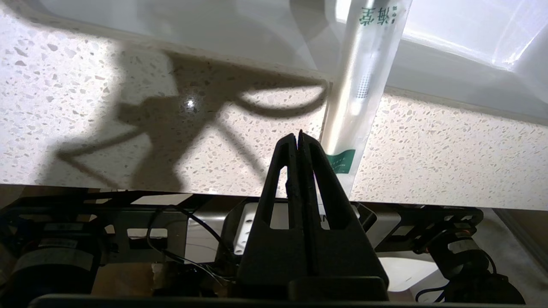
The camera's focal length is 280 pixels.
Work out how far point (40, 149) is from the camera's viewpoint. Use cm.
18.6 cm

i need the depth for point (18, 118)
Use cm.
16.8 cm

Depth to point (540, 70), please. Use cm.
31.9 cm

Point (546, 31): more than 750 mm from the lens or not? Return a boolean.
False

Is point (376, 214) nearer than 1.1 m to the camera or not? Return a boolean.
True

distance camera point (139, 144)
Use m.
0.196 m

